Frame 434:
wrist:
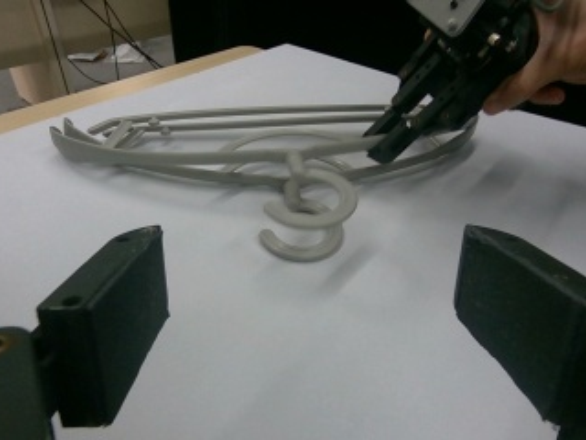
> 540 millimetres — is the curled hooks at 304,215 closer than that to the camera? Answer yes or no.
Yes.
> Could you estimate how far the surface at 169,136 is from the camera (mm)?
It's roughly 404 millimetres from the lens.
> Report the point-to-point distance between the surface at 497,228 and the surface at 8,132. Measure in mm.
I get 468 millimetres.
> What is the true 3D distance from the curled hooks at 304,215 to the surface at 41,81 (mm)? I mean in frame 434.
Around 1760 millimetres, point to point.
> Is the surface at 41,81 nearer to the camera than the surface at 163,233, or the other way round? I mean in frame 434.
The surface at 163,233.
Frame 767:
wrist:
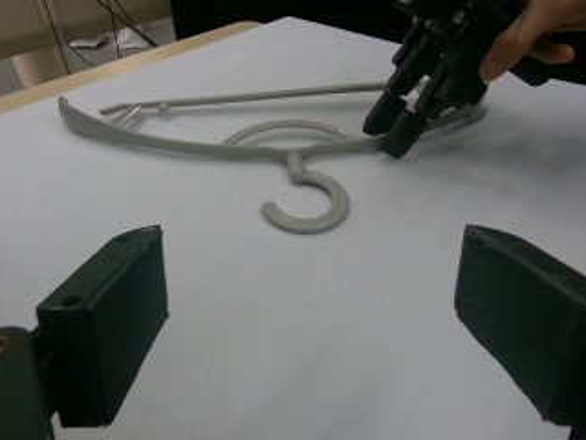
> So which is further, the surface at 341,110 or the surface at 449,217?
I think the surface at 341,110.
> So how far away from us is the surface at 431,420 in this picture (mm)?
The camera is 181 millimetres from the surface at 431,420.
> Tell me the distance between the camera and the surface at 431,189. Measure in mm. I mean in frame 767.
About 313 millimetres from the camera.
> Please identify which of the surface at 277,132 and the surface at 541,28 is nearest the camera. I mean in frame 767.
It's the surface at 541,28.
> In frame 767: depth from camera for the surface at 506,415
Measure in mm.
The camera is 184 millimetres from the surface at 506,415.
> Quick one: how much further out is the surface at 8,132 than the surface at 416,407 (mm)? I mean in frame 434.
The surface at 8,132 sits 186 millimetres further back.
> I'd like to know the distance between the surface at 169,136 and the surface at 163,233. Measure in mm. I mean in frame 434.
Close to 151 millimetres.
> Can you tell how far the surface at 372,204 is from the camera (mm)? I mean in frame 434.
338 millimetres, roughly.
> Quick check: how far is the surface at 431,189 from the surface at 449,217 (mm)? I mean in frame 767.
Somewhere around 33 millimetres.
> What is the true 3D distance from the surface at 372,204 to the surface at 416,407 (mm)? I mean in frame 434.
Straight line: 173 millimetres.
